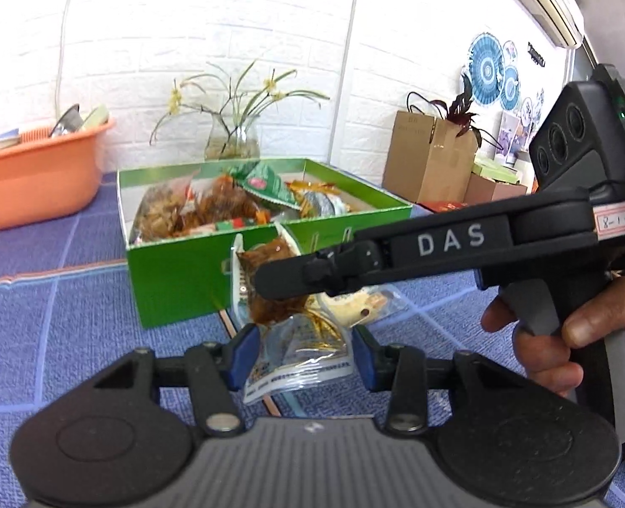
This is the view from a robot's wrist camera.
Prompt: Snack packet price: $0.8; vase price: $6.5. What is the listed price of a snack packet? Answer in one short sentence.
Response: A snack packet is listed at $0.8.

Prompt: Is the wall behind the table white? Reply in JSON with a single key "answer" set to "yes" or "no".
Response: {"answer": "yes"}

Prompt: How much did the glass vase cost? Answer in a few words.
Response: Can't tell from the photo.

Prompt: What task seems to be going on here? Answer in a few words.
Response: Picking up packaged snacks with grippers.

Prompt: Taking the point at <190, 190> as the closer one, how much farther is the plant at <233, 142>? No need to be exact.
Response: Around 0.30 m, I think.

